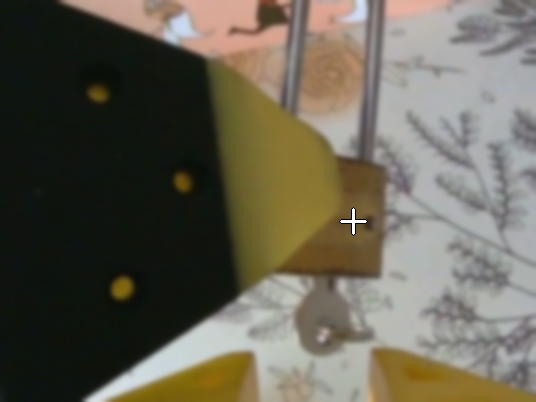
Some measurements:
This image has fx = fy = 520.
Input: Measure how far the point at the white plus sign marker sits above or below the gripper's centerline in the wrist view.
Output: Go 1.8 centimeters up.
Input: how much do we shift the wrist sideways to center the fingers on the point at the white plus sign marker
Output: It's 0.9 centimeters right.
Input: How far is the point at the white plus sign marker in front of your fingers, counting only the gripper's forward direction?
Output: Roughly 2.6 centimeters ahead of the tips.
